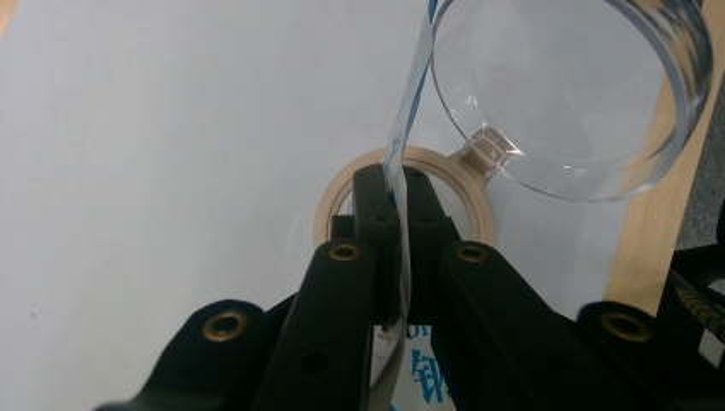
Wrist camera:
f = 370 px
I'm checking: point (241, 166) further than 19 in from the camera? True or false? false
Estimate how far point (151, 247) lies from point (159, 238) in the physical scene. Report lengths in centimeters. roughly 0.9 cm
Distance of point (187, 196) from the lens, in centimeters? roughly 27.3 cm
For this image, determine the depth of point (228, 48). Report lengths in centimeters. roughly 28.7 cm
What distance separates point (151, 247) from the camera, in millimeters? roughly 270 mm
